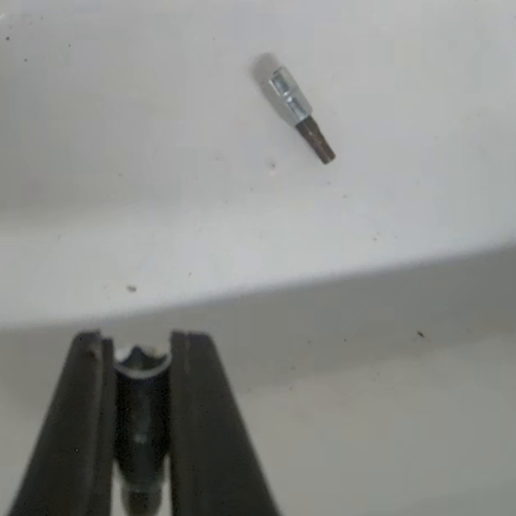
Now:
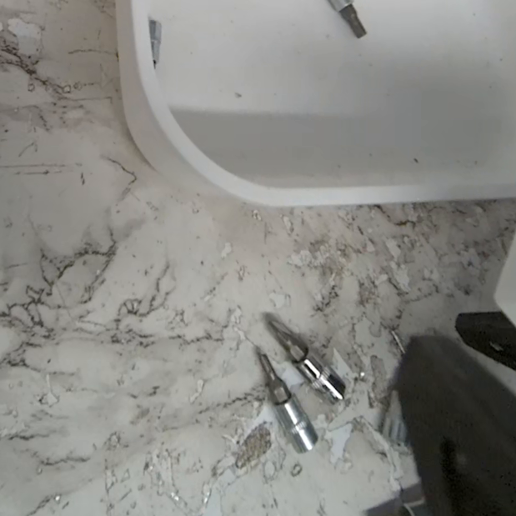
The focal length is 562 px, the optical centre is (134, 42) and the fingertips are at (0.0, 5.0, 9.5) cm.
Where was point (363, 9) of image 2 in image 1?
[331, 116]
